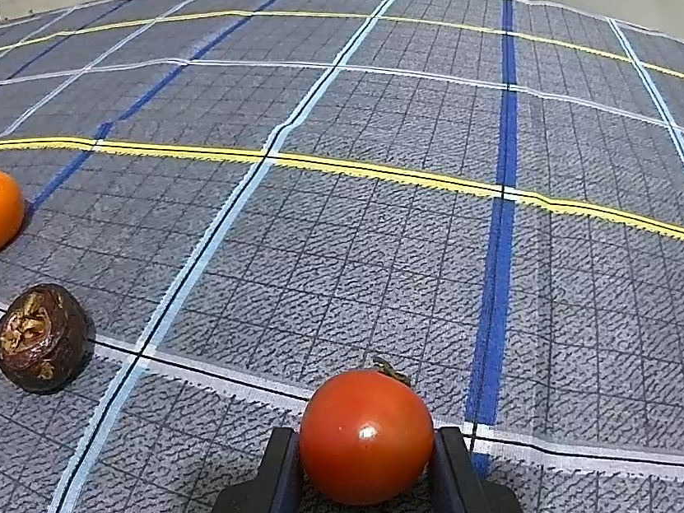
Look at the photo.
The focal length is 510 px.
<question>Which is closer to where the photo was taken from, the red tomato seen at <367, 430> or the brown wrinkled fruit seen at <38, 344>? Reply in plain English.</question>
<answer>Going with the red tomato.</answer>
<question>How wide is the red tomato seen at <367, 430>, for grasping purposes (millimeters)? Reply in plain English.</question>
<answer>Probably around 29 mm.</answer>
